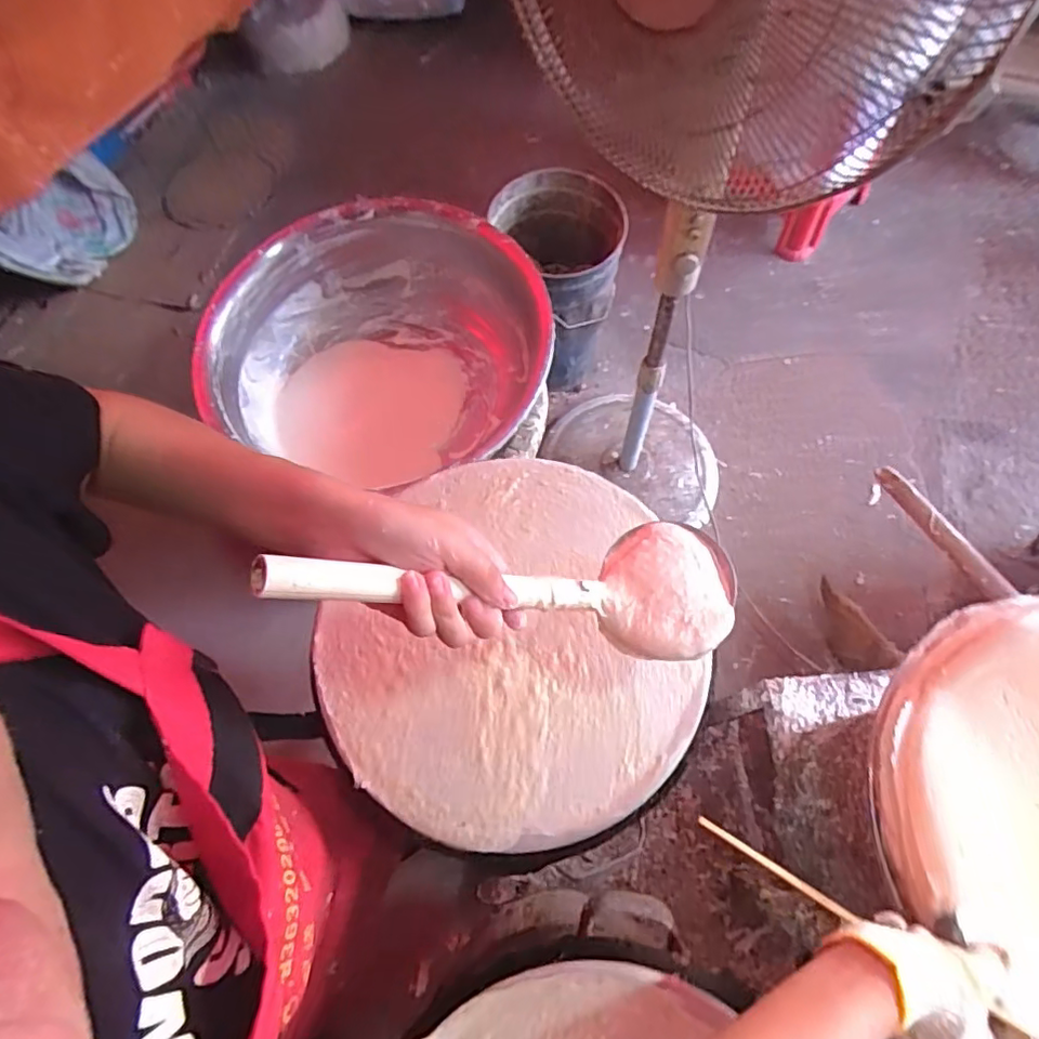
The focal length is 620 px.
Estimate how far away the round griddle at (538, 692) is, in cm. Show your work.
Edges: (311, 656), (713, 658)
Real size ≈ 38.7 cm
Apparent size = √((713 - 311)² + (658 - 656)²) = 402 px
Depth = focal length × real size / apparent size = 620 × 38.7 / 402 = 59.7 cm
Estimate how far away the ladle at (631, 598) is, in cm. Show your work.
Edges: (251, 589), (736, 589)
Real size ≈ 29.7 cm
Apparent size = 736 - 251 = 485 px
Depth = focal length × real size / apparent size = 620 × 29.7 / 485 = 38.0 cm
